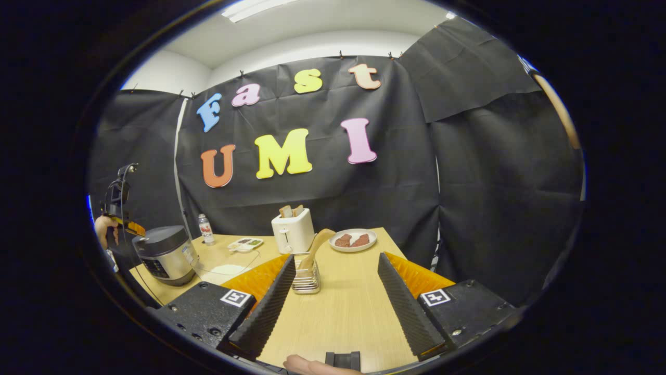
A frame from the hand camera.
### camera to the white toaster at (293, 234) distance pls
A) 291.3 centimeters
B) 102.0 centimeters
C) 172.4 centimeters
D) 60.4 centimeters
D) 60.4 centimeters

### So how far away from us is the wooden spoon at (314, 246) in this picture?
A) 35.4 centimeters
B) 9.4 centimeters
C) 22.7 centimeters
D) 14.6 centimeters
A) 35.4 centimeters

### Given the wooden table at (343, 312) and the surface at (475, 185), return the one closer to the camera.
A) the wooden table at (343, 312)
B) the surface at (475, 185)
A) the wooden table at (343, 312)

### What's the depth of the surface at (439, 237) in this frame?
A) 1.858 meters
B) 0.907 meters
B) 0.907 meters

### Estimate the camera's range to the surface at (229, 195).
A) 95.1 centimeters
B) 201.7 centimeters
A) 95.1 centimeters

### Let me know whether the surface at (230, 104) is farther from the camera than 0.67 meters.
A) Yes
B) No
A) Yes

